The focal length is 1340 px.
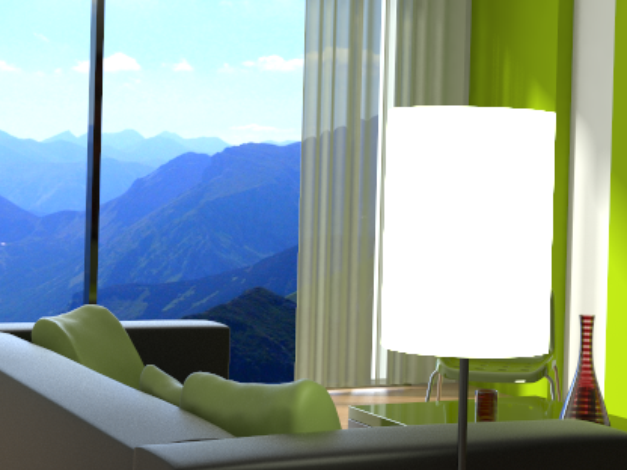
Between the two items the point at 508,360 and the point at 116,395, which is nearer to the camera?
the point at 116,395

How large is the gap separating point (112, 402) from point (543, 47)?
477 cm

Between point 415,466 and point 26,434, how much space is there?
1.20m

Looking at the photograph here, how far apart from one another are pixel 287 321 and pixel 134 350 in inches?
351

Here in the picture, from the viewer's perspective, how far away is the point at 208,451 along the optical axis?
7.99 feet

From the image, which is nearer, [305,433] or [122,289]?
[305,433]

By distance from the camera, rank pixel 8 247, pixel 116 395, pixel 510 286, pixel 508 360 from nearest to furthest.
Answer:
pixel 510 286 < pixel 116 395 < pixel 508 360 < pixel 8 247

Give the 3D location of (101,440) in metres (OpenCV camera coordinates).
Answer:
(-0.42, 0.41, 2.73)

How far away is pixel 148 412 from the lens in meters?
2.86

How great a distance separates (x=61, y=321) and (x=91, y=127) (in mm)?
2824

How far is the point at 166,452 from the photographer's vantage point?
243cm

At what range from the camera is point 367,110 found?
7.47m

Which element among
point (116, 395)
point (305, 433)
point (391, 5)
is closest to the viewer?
point (305, 433)

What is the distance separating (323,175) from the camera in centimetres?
740

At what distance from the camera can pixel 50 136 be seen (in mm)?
13098

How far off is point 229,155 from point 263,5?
1.54 metres

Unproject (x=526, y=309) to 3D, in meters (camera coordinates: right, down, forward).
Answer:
(0.34, 0.12, 2.12)

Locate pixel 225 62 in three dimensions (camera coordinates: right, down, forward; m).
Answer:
(-0.87, -1.72, 13.36)

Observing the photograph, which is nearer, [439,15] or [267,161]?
[439,15]

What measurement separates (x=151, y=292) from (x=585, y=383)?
31.4 feet

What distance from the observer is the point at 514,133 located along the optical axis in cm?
210

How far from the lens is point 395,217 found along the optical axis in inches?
85.7

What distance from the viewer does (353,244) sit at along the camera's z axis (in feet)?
24.6
